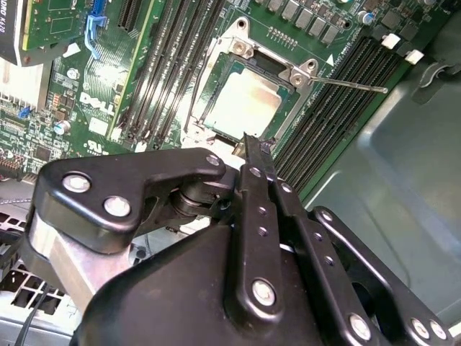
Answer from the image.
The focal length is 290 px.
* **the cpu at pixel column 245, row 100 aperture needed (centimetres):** 4.2
